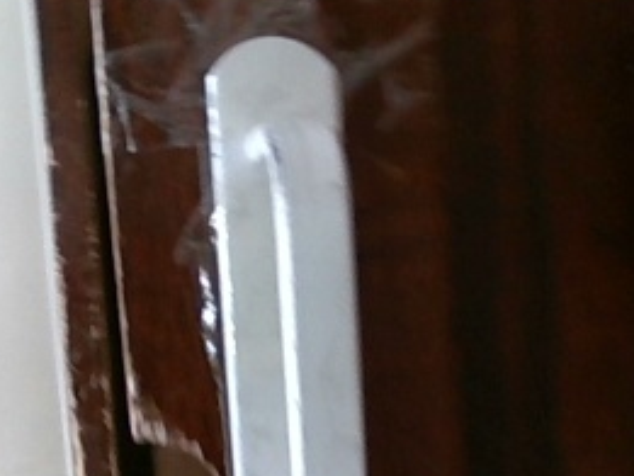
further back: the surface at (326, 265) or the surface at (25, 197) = surface at (25, 197)
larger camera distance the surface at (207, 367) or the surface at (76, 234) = surface at (76, 234)
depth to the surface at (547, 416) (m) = 0.325
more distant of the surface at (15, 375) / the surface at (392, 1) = surface at (15, 375)
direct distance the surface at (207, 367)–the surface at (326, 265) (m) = 0.048
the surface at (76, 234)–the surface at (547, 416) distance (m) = 0.171
